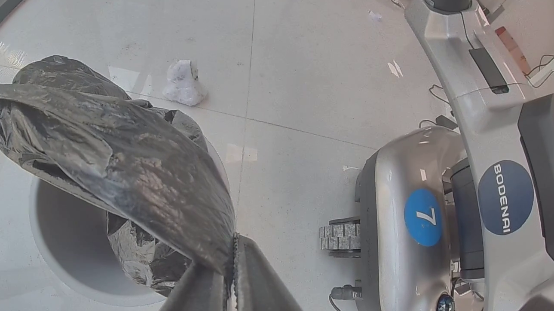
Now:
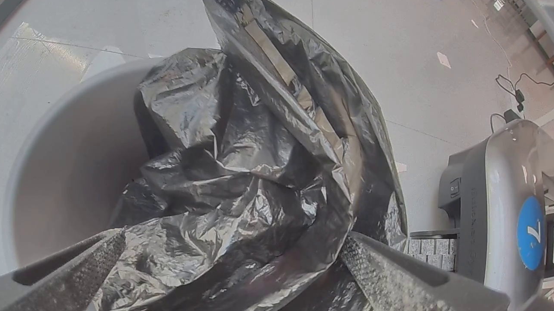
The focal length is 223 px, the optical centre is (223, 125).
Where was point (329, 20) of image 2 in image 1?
[267, 50]
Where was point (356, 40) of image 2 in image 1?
[289, 66]
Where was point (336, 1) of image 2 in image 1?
[275, 31]
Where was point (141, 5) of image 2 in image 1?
[105, 38]
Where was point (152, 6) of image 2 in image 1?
[115, 39]
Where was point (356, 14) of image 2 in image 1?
[291, 42]
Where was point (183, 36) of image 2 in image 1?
[141, 68]
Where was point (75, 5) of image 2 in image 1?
[47, 35]
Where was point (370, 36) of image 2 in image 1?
[302, 61]
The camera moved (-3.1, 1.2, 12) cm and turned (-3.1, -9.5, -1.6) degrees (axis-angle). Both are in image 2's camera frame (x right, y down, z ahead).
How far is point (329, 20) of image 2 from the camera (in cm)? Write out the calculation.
In image 1: (267, 50)
Lens distortion: too large to triangulate
Depth ≈ 58.6 cm
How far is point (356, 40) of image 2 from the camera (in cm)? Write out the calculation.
In image 1: (289, 66)
Lens distortion: too large to triangulate
Depth ≈ 56.3 cm
